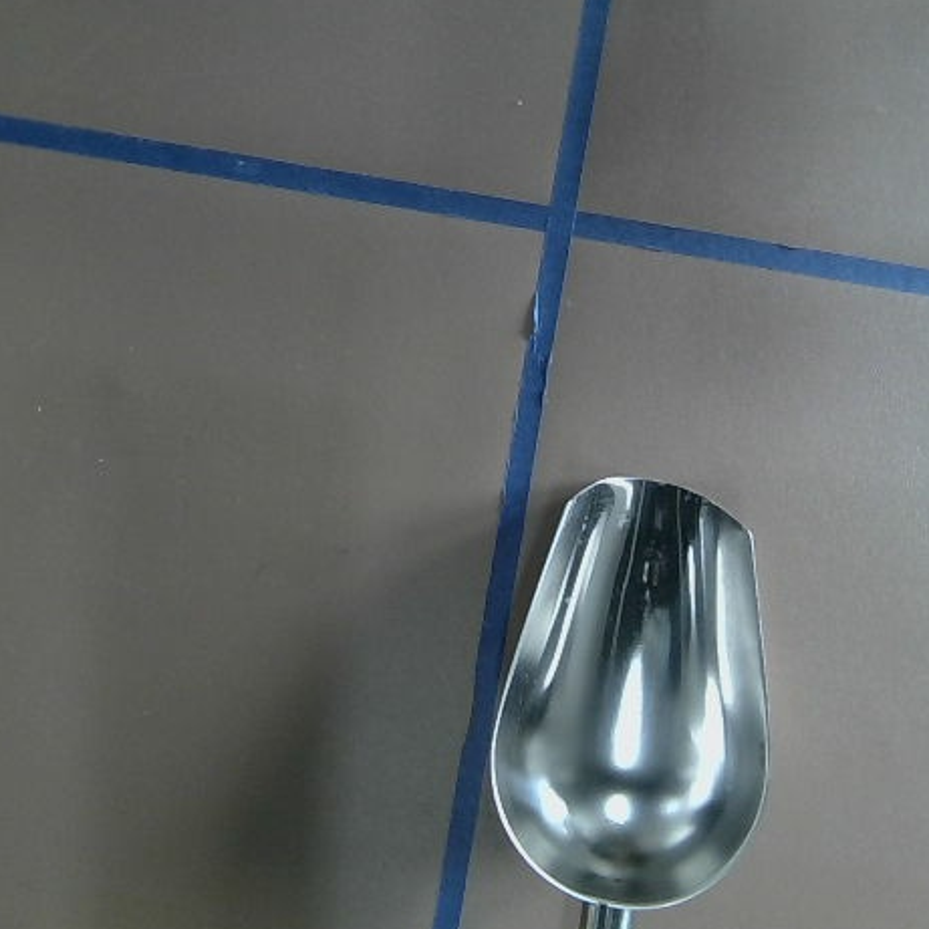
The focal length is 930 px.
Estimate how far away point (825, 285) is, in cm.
36.1
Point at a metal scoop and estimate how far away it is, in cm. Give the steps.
Pixel: (635, 694)
Edges: (498, 710), (766, 710)
Size in pixels = 766 - 498 = 268 px
True size ~ 10.1 cm
Distance from the camera = focal length * true size / size in pixels = 930 * 10.1 / 268 = 35.0 cm
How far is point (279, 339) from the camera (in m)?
0.35
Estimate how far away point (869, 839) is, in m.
0.37
